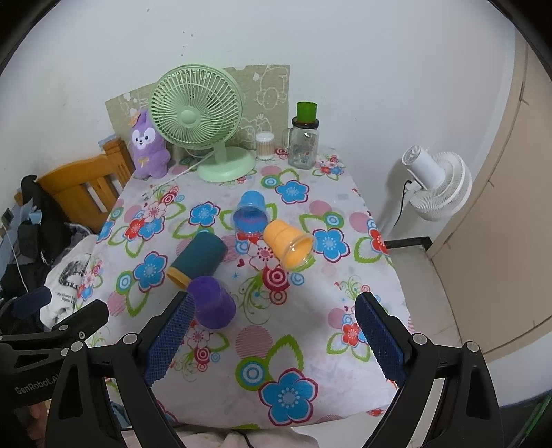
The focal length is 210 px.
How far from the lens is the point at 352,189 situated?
1.741ft

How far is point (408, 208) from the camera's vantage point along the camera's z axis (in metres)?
1.013

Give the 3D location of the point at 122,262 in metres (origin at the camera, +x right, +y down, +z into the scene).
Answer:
(-0.344, 0.061, 0.392)

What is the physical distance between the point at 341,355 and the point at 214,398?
20.9cm

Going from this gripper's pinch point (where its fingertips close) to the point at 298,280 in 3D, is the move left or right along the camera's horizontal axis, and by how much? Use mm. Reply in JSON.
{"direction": "right", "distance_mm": 43}

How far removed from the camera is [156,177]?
58.1cm

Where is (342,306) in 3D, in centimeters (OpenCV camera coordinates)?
(11.6, 12.2, 33.6)

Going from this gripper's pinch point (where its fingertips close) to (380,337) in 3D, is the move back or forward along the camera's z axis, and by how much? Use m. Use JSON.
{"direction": "back", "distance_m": 0.051}

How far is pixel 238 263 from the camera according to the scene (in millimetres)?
394

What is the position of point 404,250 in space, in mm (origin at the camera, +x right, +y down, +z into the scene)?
(906, 106, 1284)

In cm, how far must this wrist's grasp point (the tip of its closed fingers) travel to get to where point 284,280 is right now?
24.6

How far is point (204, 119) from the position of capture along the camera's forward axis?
372 millimetres

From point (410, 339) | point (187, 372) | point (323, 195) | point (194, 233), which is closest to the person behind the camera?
point (410, 339)

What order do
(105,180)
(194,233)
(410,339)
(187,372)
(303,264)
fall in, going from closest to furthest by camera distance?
(410,339) → (187,372) → (303,264) → (194,233) → (105,180)

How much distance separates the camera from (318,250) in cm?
41.1

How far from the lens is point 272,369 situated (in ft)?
0.899

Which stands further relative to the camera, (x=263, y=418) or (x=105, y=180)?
(x=105, y=180)

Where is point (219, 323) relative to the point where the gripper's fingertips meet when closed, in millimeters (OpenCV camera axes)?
(-85, 97, 167)

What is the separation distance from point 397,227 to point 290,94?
1014mm

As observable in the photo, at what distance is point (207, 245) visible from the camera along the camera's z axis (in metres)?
0.361

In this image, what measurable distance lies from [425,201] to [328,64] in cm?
55.5

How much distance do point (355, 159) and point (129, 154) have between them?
2.751 feet

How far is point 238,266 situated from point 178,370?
219 mm

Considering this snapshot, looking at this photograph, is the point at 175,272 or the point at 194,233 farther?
the point at 194,233

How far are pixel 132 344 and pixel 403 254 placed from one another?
1.534 meters

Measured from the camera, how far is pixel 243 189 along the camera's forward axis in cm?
53.1

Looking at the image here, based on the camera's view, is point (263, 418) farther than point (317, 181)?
No
